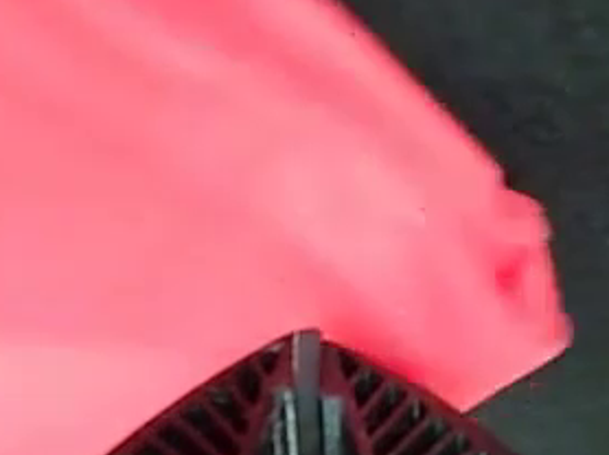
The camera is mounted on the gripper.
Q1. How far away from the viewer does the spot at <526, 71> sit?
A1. Roughly 13.9 centimeters.

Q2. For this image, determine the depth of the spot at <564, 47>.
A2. It's 13.6 centimeters away.

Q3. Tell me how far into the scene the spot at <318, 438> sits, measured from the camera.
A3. Around 12.1 centimeters.

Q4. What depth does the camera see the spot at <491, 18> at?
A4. It's roughly 13.4 centimeters from the lens.

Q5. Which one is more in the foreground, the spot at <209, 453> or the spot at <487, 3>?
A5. The spot at <209, 453>, I think.

